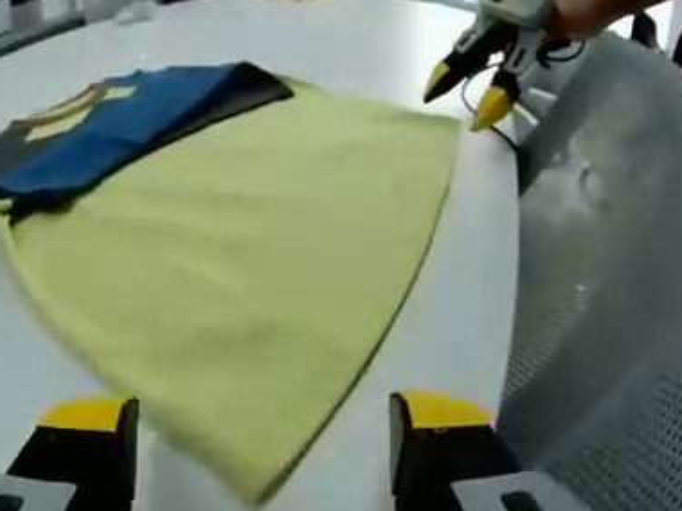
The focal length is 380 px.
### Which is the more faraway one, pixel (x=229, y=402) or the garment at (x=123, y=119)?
garment at (x=123, y=119)

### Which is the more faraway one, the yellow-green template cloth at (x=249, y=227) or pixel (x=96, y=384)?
yellow-green template cloth at (x=249, y=227)

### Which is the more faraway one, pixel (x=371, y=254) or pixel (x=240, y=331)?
pixel (x=371, y=254)

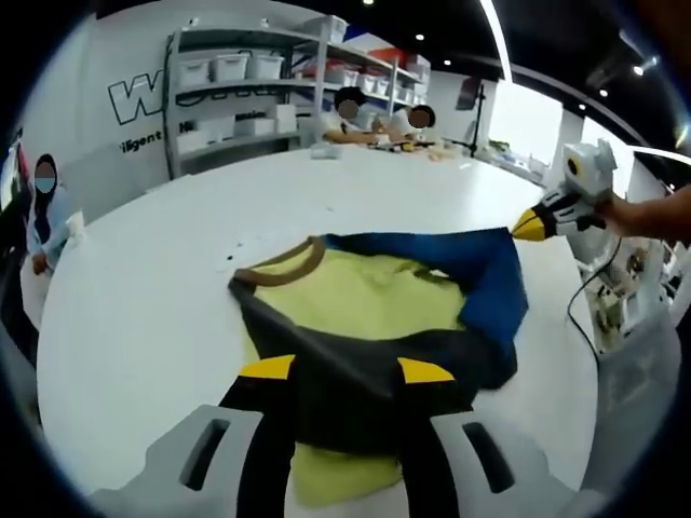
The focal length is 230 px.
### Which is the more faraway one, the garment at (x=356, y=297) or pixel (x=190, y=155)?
pixel (x=190, y=155)

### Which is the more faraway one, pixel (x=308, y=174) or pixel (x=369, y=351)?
pixel (x=308, y=174)

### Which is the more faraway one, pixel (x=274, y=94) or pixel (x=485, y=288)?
pixel (x=274, y=94)

